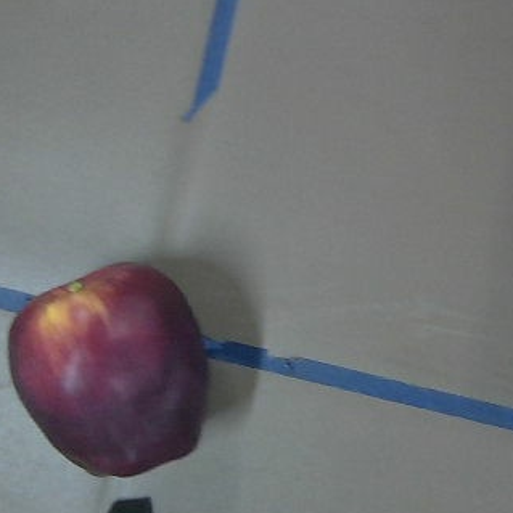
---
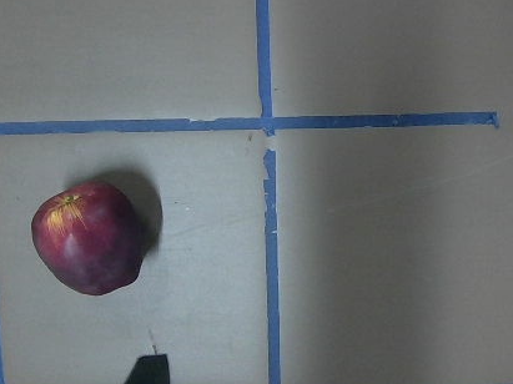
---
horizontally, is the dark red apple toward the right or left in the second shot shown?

Left.

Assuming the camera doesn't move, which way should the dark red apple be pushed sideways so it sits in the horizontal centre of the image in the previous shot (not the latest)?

Right.

